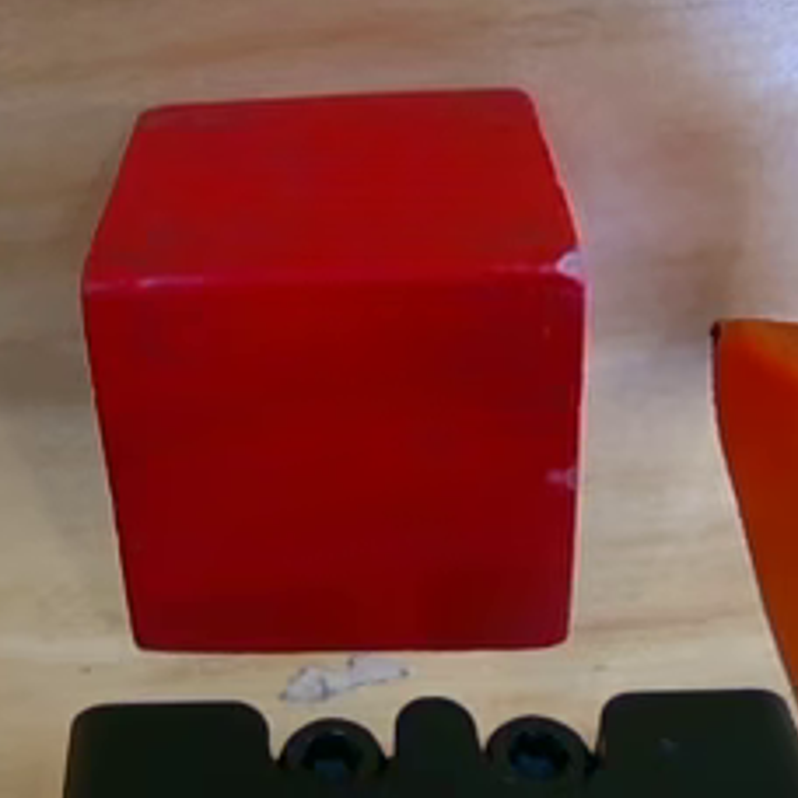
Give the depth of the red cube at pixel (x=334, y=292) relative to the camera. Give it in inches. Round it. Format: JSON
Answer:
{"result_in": 4}
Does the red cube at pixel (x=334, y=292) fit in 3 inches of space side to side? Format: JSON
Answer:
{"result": true}
